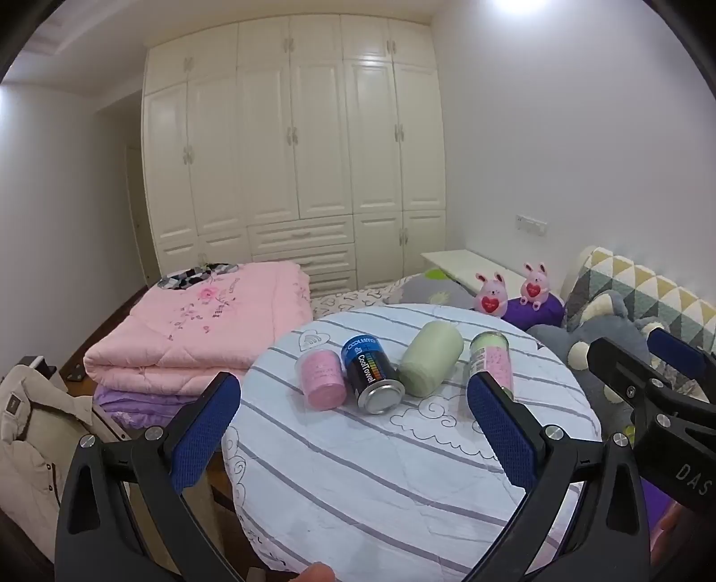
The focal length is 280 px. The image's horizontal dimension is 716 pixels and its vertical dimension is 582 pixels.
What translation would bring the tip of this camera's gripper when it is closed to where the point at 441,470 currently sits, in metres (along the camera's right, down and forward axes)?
(0.103, 0.166, 0.126)

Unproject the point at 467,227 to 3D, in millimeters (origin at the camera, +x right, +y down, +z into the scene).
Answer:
(872, -505, 1910)

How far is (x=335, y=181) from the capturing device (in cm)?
192.5

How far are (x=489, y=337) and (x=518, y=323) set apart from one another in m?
0.563

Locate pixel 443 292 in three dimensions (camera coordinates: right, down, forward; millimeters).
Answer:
(464, -13, 1348)

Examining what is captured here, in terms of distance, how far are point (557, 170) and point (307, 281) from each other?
5.062ft

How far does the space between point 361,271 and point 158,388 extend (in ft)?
5.690

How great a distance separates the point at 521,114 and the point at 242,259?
2133mm

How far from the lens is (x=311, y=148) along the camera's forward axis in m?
1.794

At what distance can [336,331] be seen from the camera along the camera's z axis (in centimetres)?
55.6

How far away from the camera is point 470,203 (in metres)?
1.802

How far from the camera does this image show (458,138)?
1751mm

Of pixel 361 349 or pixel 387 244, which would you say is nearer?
pixel 361 349

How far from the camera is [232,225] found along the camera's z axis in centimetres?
187.8

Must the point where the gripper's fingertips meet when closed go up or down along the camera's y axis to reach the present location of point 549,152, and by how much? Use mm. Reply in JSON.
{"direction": "up", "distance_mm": 751}

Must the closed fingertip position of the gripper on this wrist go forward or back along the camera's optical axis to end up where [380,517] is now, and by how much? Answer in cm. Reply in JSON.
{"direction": "forward", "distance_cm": 7.9}

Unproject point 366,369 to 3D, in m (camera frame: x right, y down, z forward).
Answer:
(0.020, 0.099, 0.357)

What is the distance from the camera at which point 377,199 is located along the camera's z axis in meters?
2.040

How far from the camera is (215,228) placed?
185.6 cm

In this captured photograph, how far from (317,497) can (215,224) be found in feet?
6.649

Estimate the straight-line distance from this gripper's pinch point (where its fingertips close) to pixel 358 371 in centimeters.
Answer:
24.3

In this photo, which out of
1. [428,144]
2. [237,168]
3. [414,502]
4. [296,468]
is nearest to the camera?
[414,502]

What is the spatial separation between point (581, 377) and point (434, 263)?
1.205 meters

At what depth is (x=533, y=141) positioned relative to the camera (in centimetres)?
106.9

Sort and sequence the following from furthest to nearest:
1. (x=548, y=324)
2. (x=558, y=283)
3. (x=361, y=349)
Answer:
(x=558, y=283)
(x=548, y=324)
(x=361, y=349)

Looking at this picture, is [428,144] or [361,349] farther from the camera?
[428,144]
